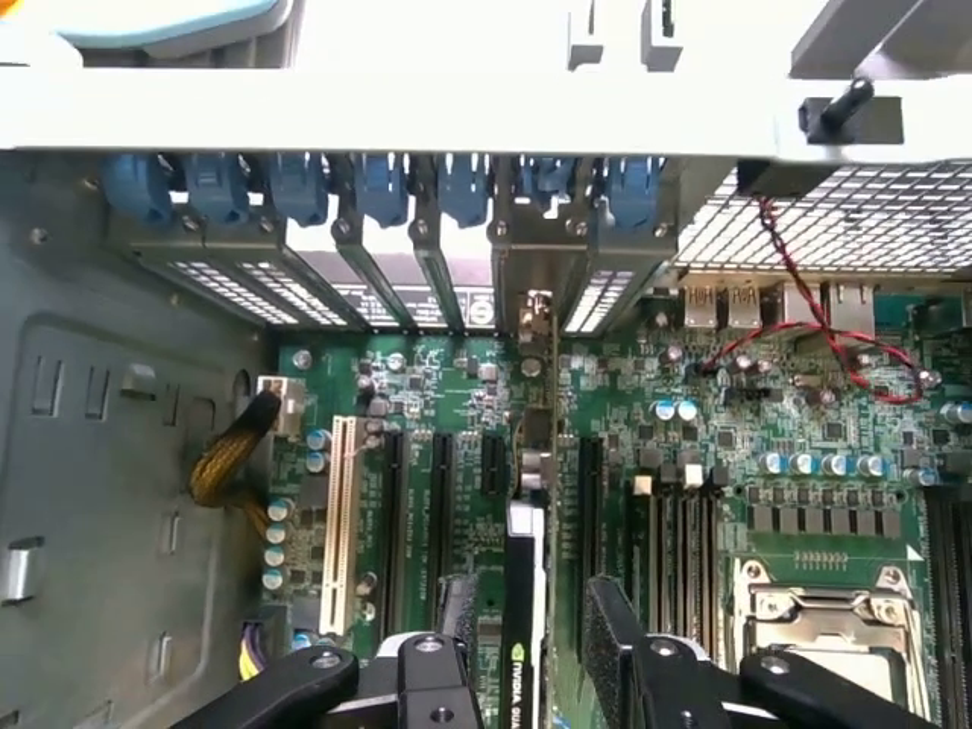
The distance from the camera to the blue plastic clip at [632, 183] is 5.5 in.
